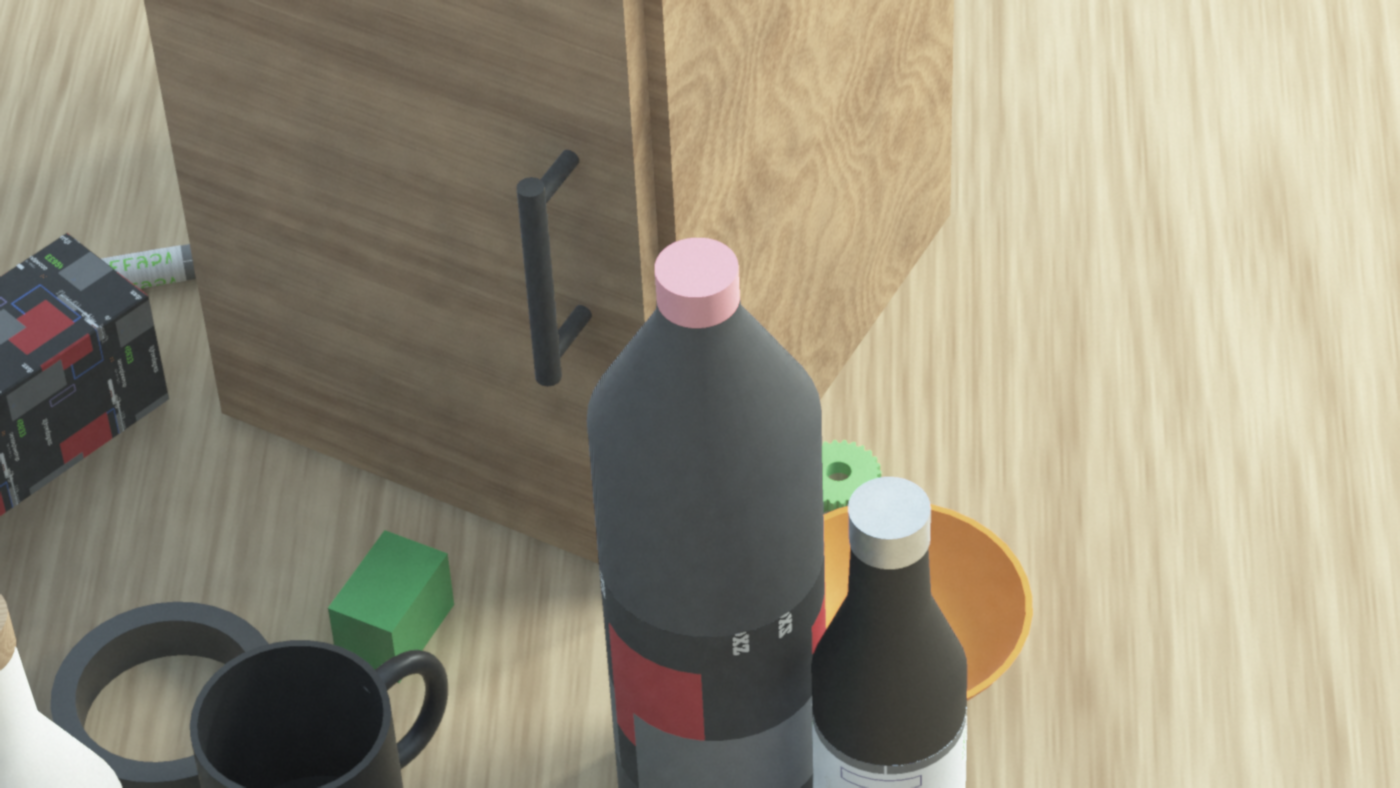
[INFO] dist the point at (1110, 469) to the bottle located at (889, 657): 31 centimetres
[INFO] dist the block located at (392, 600) to the mug located at (310, 718): 8 centimetres
[INFO] dist the point at (207, 692) to the point at (518, 533): 21 centimetres
